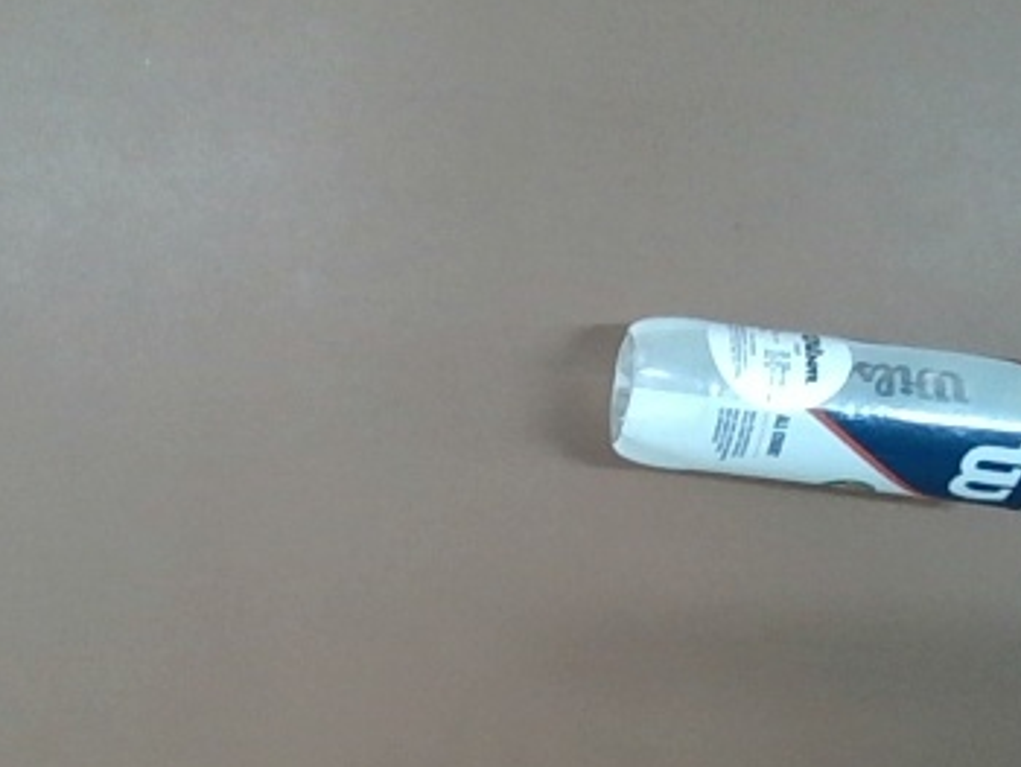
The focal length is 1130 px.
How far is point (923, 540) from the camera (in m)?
0.618
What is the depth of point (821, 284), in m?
0.596
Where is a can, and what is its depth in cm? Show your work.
Pixel: (716, 398)
Opposite edges: (835, 485), (852, 343)
Size in pixels = sqrt((852 - 835)**2 + (485 - 343)**2) = 143 px
Actual size ~ 6.9 cm
Depth = focal length * actual size / size in pixels = 1130 * 6.9 / 143 = 54.5 cm
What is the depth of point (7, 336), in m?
0.617
